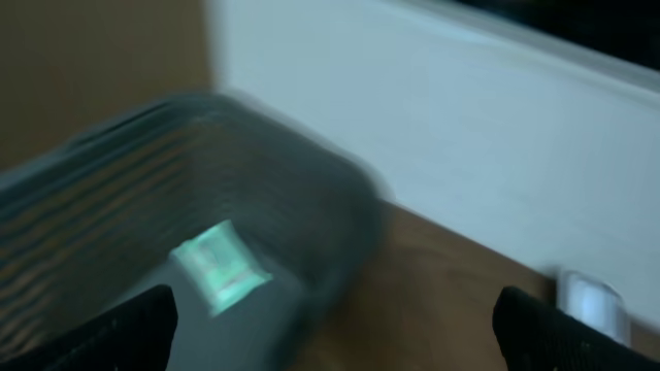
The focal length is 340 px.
From the end effector fingertips to the pale labelled packet it is 0.448 m.
The basket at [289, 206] lies to the gripper's left.
For the fingertips to be even with the basket, the arm must advance 0.318 m.
